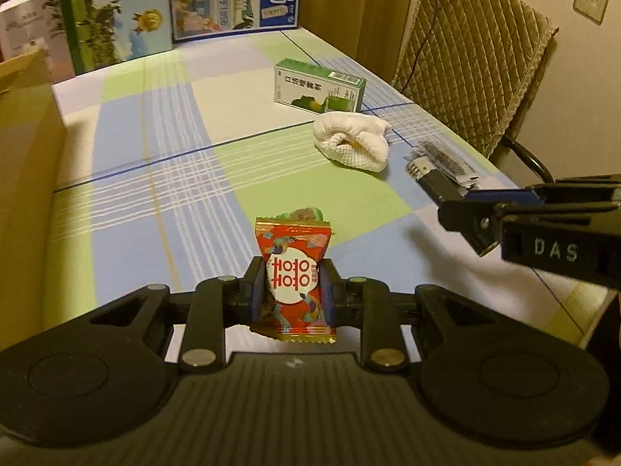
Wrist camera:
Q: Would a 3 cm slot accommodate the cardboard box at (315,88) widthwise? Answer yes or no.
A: No
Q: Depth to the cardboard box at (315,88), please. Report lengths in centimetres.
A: 39.6 cm
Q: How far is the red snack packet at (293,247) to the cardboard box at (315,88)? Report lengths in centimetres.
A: 28.5 cm
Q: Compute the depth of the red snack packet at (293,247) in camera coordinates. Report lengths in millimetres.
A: 156 mm
